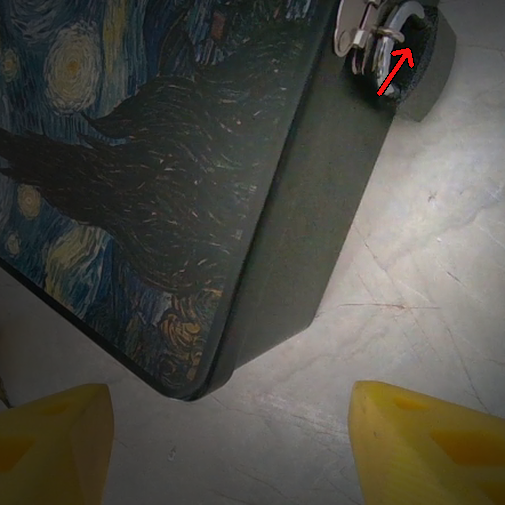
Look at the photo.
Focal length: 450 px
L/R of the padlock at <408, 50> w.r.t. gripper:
right
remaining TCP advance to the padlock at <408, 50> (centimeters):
8
